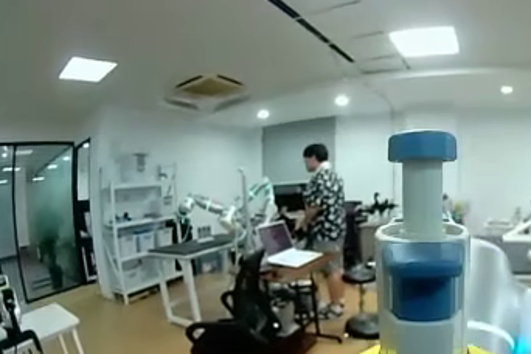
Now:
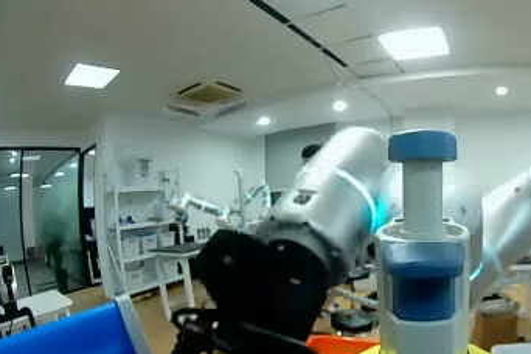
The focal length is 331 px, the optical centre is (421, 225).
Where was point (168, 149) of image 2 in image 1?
[165, 143]
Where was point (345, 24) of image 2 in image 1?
[356, 20]
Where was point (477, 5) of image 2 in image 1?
[493, 7]
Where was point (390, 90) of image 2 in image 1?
[394, 86]
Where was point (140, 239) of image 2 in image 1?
[137, 237]
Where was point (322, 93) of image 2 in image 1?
[325, 88]
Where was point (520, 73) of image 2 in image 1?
[527, 74]
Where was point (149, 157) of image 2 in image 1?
[146, 152]
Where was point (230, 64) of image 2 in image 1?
[233, 58]
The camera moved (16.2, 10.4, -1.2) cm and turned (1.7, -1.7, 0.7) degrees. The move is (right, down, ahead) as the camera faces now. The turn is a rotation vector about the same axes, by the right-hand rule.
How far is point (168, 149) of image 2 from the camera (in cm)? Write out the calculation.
Same point in image 1: (165, 143)
Lens distortion: too large to triangulate
Depth ≈ 381.3 cm
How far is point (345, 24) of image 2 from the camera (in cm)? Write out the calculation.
Same point in image 1: (356, 20)
Lens distortion: too large to triangulate
Depth ≈ 240.0 cm
